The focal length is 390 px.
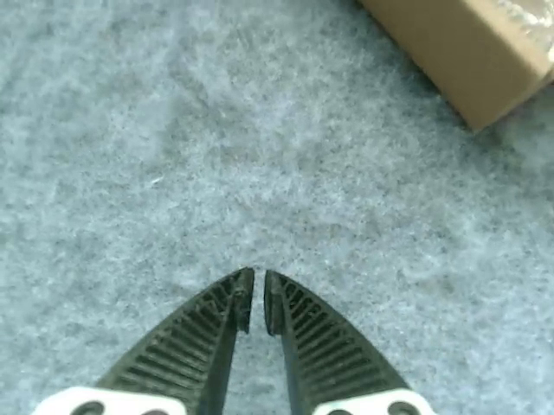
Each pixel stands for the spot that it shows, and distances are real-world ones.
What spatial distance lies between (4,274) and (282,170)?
0.107 m

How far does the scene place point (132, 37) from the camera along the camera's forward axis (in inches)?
5.91

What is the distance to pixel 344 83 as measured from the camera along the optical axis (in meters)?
0.142

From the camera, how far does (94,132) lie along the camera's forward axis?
0.146 m

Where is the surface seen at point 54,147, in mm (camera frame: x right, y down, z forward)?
(-87, -23, 146)

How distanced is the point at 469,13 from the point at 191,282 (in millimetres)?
116

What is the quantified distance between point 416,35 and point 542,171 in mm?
63

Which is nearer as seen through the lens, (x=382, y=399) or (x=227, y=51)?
(x=382, y=399)

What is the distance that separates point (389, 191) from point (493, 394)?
73 mm

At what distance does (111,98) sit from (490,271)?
148 millimetres

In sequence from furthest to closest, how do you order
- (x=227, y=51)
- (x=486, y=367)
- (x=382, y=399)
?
(x=227, y=51) > (x=486, y=367) > (x=382, y=399)

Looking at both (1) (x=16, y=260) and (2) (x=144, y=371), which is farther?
(1) (x=16, y=260)

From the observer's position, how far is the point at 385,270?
0.132m

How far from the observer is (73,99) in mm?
148

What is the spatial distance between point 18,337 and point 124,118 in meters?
0.086

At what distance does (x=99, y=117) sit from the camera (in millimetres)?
147

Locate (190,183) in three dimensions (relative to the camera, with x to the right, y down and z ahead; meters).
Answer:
(-0.035, -0.009, 0.141)

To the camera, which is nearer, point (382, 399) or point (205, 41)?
point (382, 399)

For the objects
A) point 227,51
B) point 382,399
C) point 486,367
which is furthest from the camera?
point 227,51

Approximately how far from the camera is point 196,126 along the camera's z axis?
0.471 feet

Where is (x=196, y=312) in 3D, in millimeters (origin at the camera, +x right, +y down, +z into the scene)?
(-23, 27, 100)

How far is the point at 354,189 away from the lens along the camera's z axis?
0.448 ft

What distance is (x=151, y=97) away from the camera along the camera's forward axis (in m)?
0.146
